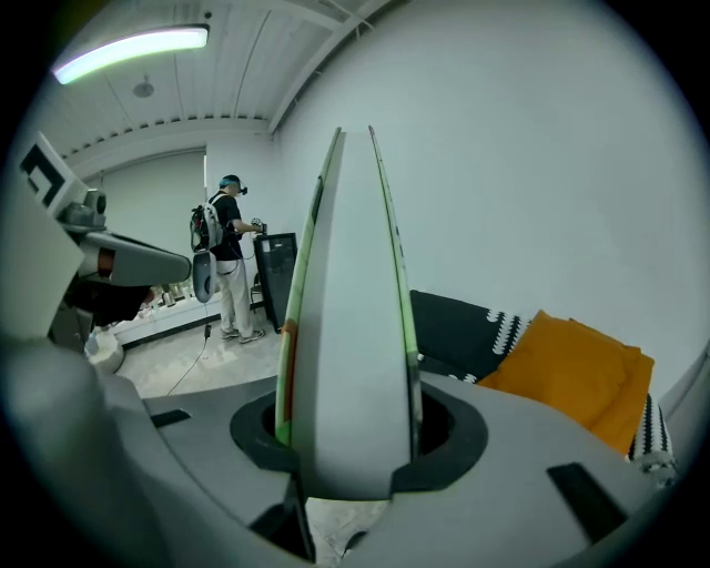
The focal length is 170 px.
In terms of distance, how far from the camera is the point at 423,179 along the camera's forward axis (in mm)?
740

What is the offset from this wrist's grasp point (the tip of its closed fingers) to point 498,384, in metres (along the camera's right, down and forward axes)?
(0.417, 0.240, 0.250)

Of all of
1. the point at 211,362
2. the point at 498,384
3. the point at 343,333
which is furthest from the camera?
the point at 211,362

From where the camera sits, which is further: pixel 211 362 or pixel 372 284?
pixel 211 362

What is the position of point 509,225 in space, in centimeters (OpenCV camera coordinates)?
(60.7, -23.2, 51.2)

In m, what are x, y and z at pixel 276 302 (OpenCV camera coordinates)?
(-0.854, 0.196, 1.669)

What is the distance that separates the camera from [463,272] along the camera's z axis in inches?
27.96

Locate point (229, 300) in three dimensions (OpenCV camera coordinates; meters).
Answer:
(-1.370, 0.174, 1.531)

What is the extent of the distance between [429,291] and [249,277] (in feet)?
8.196

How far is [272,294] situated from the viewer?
1.640 m

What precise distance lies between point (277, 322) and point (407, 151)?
1892 mm

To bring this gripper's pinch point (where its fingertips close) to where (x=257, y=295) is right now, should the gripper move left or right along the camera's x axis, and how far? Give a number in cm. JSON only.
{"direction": "left", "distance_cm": 149.5}

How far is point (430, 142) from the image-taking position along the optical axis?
0.646 metres

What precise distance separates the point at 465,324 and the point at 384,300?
0.802 metres

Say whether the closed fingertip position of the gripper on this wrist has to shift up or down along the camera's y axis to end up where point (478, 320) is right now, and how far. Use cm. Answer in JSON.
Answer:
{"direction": "down", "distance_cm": 10.8}

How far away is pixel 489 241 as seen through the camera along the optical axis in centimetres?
58.9

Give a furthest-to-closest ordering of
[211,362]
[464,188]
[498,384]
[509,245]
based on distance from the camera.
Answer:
[211,362]
[464,188]
[509,245]
[498,384]

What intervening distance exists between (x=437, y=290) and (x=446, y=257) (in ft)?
0.574

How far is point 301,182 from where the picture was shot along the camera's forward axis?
173.6cm

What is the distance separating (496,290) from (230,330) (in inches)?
93.35

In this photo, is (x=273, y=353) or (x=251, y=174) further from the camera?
(x=251, y=174)

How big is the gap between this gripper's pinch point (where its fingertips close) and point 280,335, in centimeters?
190.4

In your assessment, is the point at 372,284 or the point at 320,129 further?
the point at 320,129

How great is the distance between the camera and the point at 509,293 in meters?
0.561

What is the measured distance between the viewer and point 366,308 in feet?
0.215

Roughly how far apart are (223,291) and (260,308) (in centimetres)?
99.7

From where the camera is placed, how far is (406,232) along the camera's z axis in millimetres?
898
